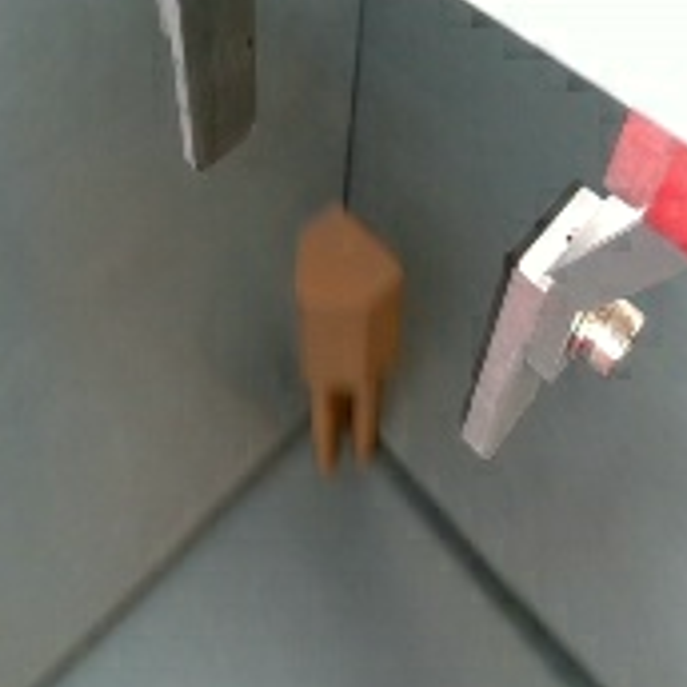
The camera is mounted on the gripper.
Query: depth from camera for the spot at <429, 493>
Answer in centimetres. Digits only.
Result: 29.9
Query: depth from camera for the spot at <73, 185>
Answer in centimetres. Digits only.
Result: 26.2
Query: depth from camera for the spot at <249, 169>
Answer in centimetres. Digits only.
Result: 30.4
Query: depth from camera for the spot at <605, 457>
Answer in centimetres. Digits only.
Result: 26.2
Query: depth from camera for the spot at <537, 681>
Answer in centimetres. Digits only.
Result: 26.8
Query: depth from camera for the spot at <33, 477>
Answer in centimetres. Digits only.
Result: 25.3
